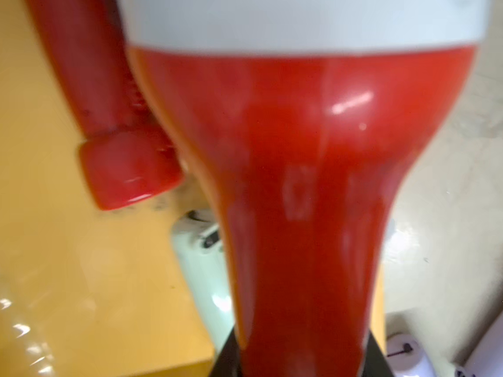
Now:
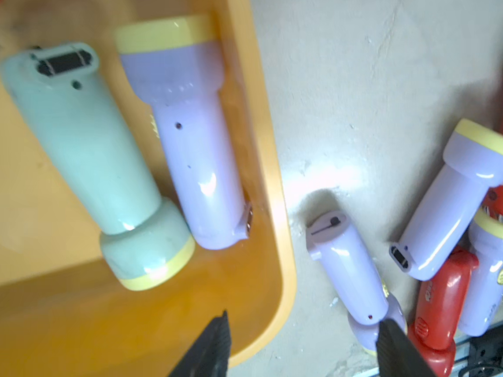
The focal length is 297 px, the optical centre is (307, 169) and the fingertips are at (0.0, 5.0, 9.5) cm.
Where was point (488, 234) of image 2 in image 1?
out of view
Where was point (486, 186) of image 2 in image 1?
out of view
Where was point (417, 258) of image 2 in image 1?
out of view
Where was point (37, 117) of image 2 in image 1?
[192, 276]
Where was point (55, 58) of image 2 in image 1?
[209, 235]
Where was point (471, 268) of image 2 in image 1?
out of view
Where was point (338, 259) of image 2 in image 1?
out of view
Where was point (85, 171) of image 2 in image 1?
[217, 313]
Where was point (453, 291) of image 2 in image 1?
out of view
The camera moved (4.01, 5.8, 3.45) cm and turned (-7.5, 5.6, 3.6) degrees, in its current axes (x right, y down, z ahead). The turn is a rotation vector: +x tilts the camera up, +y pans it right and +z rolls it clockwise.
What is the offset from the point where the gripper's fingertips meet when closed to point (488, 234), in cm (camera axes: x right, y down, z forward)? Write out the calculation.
Match in image 1: out of view, so can't triangulate
Estimated depth ≈ 24.9 cm
Right of the camera ≈ 15.2 cm
Down from the camera ≈ 5.1 cm
From the fingertips = (right, down, depth) - fingertips = (15.2, 5.1, 24.9) - (0.0, 5.0, 9.5) = (15.2, 0.1, 15.4) cm
Would closing now pinch that exact spot? no
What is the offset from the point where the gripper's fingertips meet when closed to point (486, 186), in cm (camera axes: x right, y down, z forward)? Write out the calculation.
Match in image 1: out of view, so can't triangulate
Estimated depth ≈ 21.3 cm
Right of the camera = (x - centre x) × depth / focal length = (486 - 307) × 21.3 / 297 = 12.8 cm
Down from the camera = (y - centre y) × depth / focal length = (186 - 169) × 21.3 / 297 = 1.2 cm
From the fingertips = (right, down, depth) - fingertips = (12.8, 1.2, 21.3) - (0.0, 5.0, 9.5) = (12.8, -3.8, 11.8) cm
Would closing now pinch that exact spot? no
